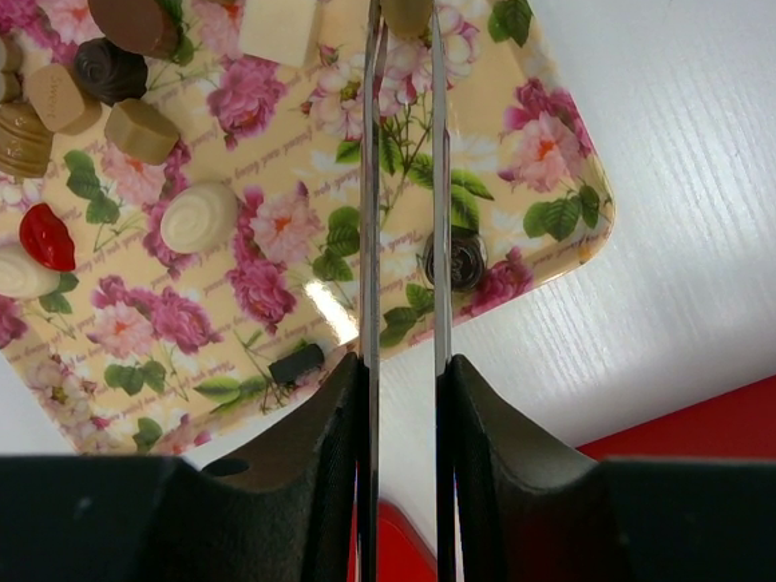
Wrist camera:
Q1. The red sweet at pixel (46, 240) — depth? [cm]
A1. 24.5 cm, roughly.

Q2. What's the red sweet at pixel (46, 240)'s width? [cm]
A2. Somewhere near 2.0 cm.

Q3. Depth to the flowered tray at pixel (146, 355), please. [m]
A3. The flowered tray at pixel (146, 355) sits about 0.268 m away.

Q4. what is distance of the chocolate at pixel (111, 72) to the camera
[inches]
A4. 8.3 in, roughly.

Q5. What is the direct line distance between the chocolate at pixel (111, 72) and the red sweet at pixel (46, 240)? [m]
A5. About 0.088 m, straight-line.

